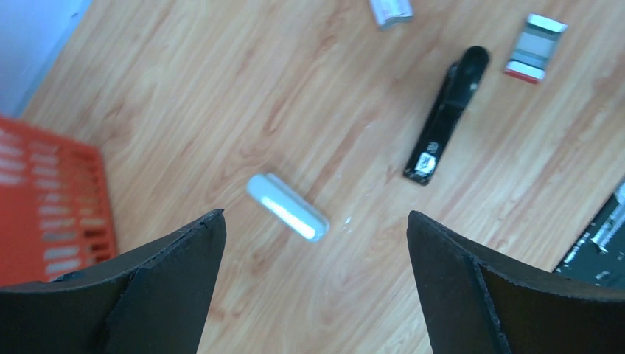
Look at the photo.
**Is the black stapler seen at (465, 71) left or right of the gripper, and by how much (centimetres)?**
Right by 14.8 cm.

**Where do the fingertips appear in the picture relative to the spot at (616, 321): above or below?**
Above.

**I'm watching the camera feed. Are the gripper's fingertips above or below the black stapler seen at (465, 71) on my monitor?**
Below.

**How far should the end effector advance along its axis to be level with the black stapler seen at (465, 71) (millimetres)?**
204 mm.

